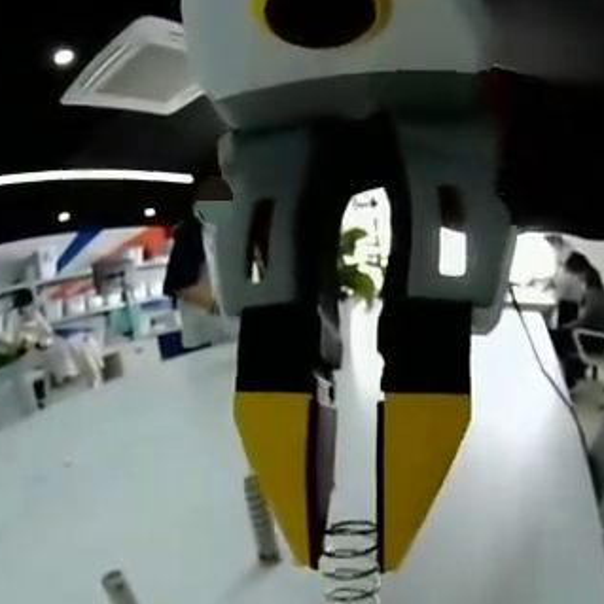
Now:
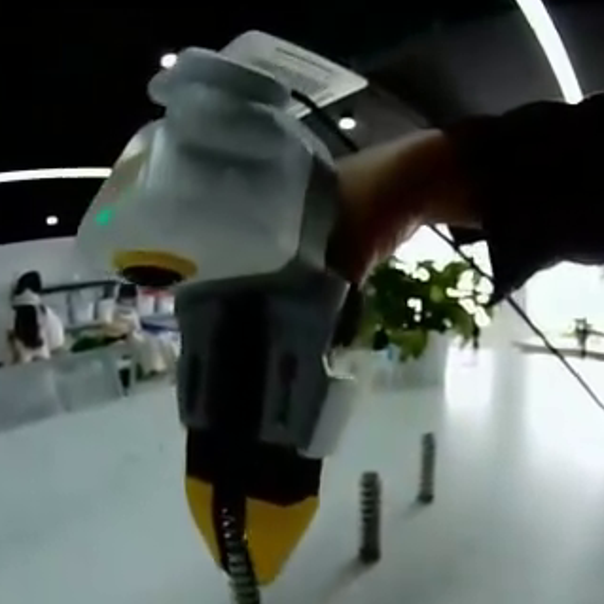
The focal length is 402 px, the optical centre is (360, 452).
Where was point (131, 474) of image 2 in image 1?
[43, 498]
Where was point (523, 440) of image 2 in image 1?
hidden
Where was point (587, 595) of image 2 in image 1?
[506, 573]
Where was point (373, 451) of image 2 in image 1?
hidden
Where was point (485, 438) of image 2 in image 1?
hidden
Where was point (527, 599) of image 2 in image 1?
[439, 585]
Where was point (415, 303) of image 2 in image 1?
hidden
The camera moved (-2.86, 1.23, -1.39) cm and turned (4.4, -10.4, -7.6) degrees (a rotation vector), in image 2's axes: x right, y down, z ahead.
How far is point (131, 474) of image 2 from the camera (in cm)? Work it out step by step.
In image 1: (43, 498)
Lens distortion: too large to triangulate
Depth ≈ 42.7 cm
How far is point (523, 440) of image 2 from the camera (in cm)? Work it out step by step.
In image 1: hidden, so can't triangulate
Depth ≈ 51.8 cm
